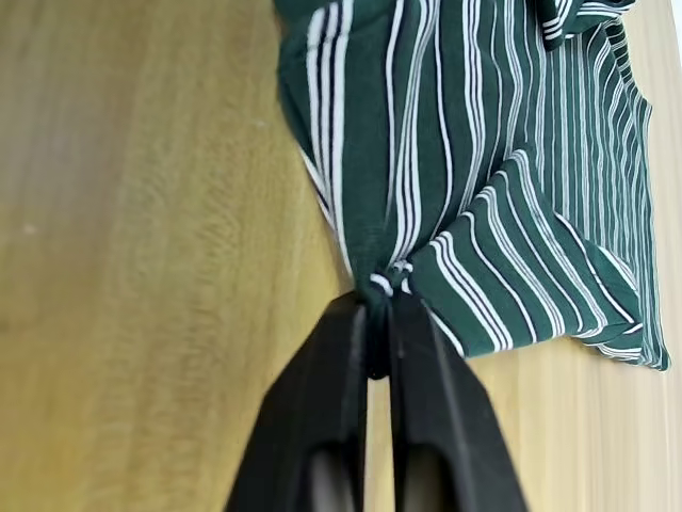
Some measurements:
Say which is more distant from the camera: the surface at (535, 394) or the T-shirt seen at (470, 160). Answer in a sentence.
Of the surface at (535, 394) and the T-shirt seen at (470, 160), the camera is farther from the surface at (535, 394).
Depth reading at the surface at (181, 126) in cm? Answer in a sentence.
The depth of the surface at (181, 126) is 9.4 cm.
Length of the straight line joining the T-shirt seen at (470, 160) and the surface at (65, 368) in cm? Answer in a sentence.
Taking depth into account, the T-shirt seen at (470, 160) and the surface at (65, 368) are 16.7 cm apart.
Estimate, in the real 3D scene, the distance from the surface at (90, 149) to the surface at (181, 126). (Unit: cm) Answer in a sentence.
Between the surface at (90, 149) and the surface at (181, 126), the distance is 2.4 cm.
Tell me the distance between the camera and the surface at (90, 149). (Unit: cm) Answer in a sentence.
The camera sees the surface at (90, 149) at a depth of 8.1 cm.
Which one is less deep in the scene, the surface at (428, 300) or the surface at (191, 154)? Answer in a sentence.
Out of the surface at (428, 300) and the surface at (191, 154), closest to the camera is the surface at (191, 154).
